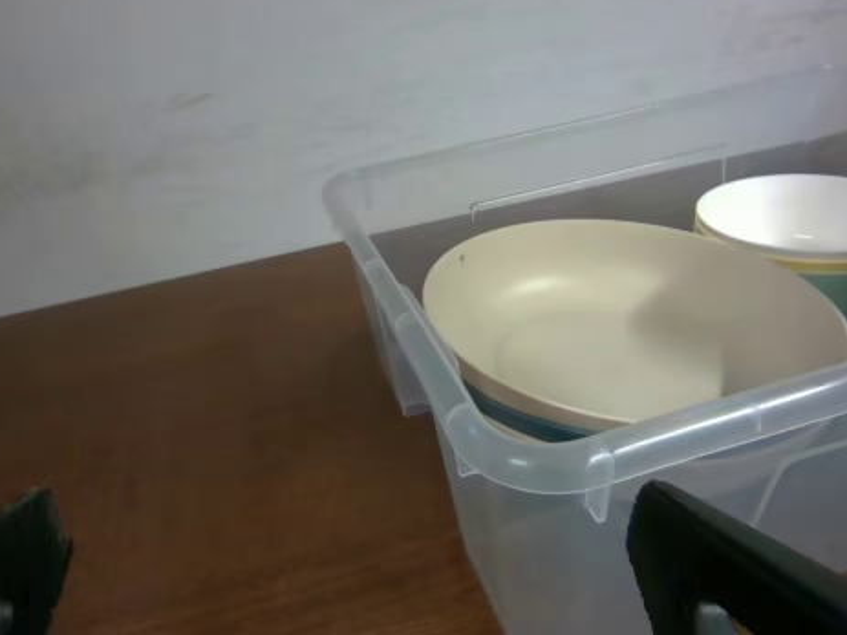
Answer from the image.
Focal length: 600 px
What is the depth gap between the gripper fingertips and the cream bowl at (613, 321), along the approach direction only?
A. 26 cm B. 46 cm C. 15 cm D. 9 cm
Answer: A
If I wanted my jaws lined up with the container at (833, 495), how far would I slide sideways?
A. 16 cm to the right B. 16 cm to the left
Answer: A
how far sideways is the cream bowl at (613, 321) from the tool tip
A. 16 cm to the left B. 16 cm to the right
Answer: B
How far is the container at (833, 495) beyond where the jaws currently end, along the gripper axis?
A. 13 cm B. 8 cm C. 3 cm D. 5 cm
Answer: B
